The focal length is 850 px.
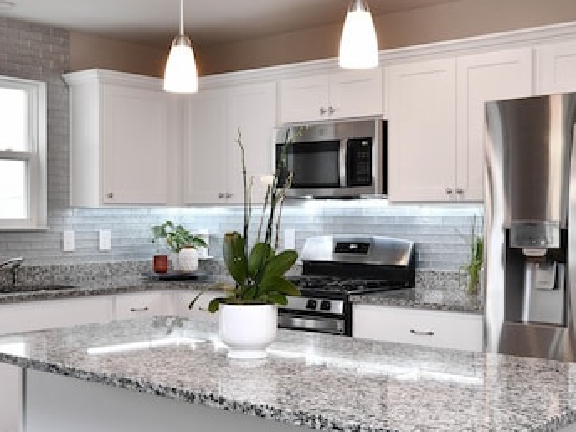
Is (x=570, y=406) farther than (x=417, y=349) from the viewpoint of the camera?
No

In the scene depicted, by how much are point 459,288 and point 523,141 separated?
52.6 inches

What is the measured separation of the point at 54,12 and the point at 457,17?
2.25 m

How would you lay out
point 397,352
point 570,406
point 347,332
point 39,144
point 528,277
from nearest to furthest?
point 570,406, point 397,352, point 528,277, point 347,332, point 39,144

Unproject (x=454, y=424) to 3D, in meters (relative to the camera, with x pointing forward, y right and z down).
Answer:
(1.58, 0.31, 0.39)

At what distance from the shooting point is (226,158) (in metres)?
5.24

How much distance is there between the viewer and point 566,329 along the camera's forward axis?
10.9ft

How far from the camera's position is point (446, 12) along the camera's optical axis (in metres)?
4.69

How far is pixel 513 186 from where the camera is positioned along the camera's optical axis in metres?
3.48

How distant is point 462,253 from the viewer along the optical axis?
4.58 meters

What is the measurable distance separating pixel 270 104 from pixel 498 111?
177cm

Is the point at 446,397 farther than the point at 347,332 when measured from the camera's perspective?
No

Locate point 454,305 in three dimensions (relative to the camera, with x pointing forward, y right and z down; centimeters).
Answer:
(389, 77, 41)

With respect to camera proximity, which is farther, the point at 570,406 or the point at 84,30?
the point at 84,30

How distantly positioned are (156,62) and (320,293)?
2.36 metres

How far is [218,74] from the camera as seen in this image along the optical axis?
557 cm

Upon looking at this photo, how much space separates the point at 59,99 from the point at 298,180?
5.24ft

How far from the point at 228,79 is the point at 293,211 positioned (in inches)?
35.6

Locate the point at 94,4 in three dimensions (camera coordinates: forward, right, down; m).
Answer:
(4.69, -1.05, -1.15)

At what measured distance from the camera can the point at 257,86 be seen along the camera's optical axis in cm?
508

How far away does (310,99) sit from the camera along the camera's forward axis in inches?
190

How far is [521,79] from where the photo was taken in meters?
3.99

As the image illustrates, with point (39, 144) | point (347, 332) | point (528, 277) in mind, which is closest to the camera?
point (528, 277)
